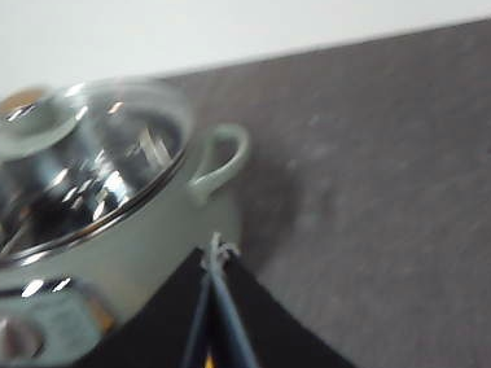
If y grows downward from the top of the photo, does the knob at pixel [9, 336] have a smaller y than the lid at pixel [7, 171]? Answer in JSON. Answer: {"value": "no"}
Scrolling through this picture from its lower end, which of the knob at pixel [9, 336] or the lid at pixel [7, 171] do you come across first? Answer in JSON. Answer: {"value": "the knob"}
